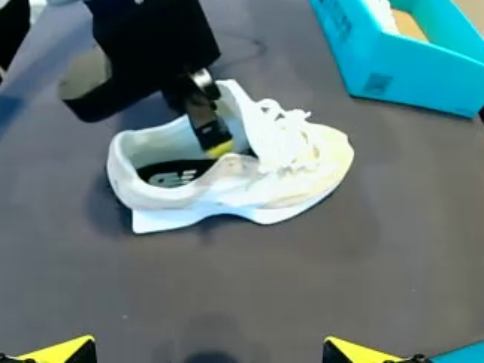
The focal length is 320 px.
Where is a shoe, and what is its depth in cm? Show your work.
Pixel: (284, 166)
Opposite edges: (133, 210), (308, 122)
Size in pixels = sqrt((308 - 133)^2 + (210 - 122)^2) = 196 px
Actual size: about 20.8 cm
Distance from the camera = focal length * actual size / size in pixels = 320 * 20.8 / 196 = 34.0 cm
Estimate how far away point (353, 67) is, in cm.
41.5
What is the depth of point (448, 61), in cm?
32.9
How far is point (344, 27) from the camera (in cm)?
41.4
